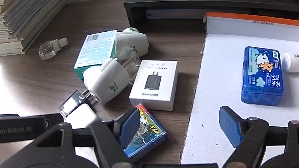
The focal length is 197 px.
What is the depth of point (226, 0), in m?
0.330
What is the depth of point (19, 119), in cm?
11.8
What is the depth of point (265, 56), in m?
0.277
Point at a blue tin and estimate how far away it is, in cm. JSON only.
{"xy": [261, 78], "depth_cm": 24.7}
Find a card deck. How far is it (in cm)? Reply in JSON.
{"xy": [146, 131], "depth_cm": 22.6}
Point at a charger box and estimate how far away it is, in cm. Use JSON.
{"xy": [156, 83], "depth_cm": 27.2}
